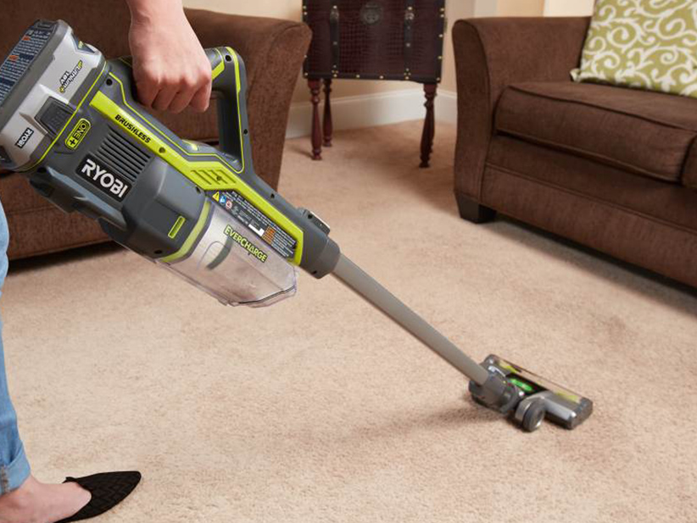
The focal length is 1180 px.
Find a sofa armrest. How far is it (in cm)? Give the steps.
Pixel: (500, 69)
Edge pixels: (456, 193), (543, 17)
Span in pixels = sqrt((543 - 456)^2 + (193 - 17)^2) = 196 px
True span ≈ 55.2 cm
Distance = focal length * true span / span in pixels = 1180 * 55.2 / 196 = 332.3 cm
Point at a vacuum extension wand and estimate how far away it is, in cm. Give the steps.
Pixel: (483, 381)
Edge pixels: (333, 271), (575, 426)
Span in pixels = sqrt((575 - 333)^2 + (426 - 271)^2) = 287 px
True span ≈ 55.1 cm
Distance = focal length * true span / span in pixels = 1180 * 55.1 / 287 = 226.5 cm
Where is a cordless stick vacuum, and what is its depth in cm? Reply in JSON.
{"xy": [194, 194], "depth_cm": 171.4}
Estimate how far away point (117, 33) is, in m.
3.570
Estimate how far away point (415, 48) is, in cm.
398.0
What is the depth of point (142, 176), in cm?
166.5
